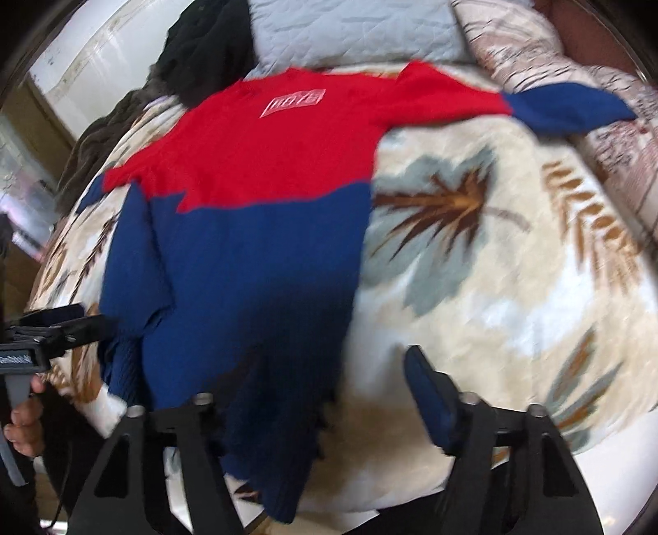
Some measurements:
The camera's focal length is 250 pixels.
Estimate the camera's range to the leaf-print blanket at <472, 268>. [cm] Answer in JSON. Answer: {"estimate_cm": 13.2}
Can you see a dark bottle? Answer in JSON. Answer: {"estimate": false}
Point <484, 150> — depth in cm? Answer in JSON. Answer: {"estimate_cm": 16.3}
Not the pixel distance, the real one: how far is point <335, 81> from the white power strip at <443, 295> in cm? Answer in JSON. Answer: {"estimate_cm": null}
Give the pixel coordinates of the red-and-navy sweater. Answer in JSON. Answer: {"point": [255, 214]}
